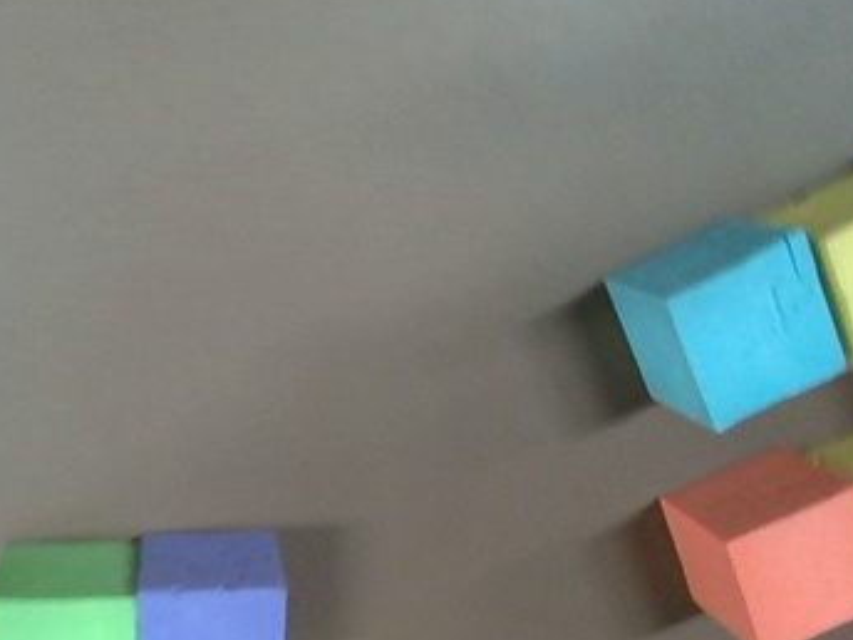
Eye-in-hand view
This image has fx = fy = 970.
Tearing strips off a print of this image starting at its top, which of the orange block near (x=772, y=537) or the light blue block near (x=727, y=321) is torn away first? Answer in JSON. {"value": "the light blue block"}
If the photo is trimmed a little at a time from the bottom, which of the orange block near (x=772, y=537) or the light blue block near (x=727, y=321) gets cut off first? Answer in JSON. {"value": "the orange block"}
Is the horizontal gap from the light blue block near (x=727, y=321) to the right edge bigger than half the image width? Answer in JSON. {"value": "no"}
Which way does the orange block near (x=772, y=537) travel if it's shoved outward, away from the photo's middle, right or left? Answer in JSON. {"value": "right"}
